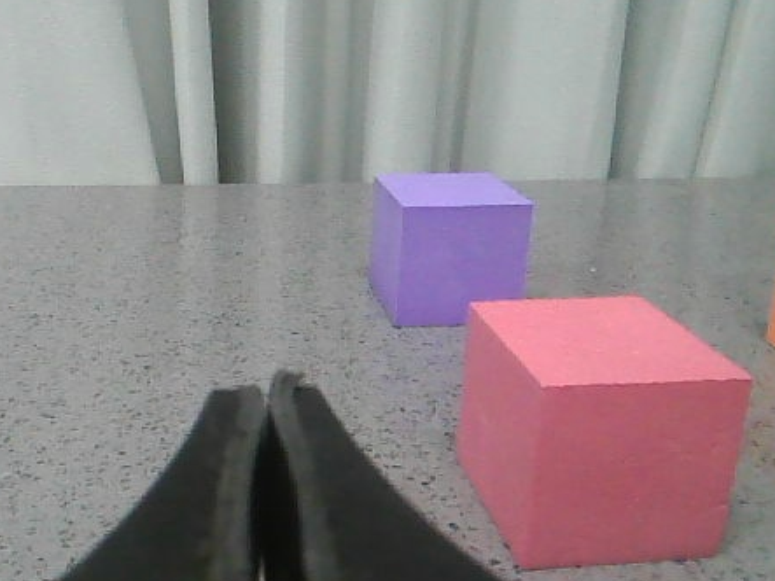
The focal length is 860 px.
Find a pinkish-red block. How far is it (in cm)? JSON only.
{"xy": [600, 436], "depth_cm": 23.5}
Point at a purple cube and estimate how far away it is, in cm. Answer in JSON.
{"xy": [448, 230], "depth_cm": 38.9}
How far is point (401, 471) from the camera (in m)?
0.29
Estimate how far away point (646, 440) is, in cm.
23.6
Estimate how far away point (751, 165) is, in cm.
69.6
